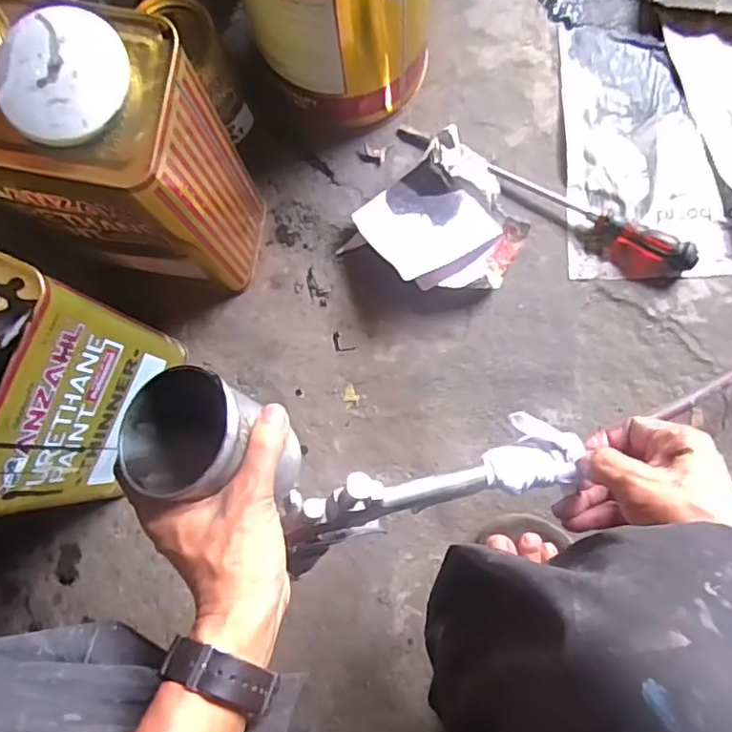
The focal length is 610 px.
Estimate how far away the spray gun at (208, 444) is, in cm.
41.2
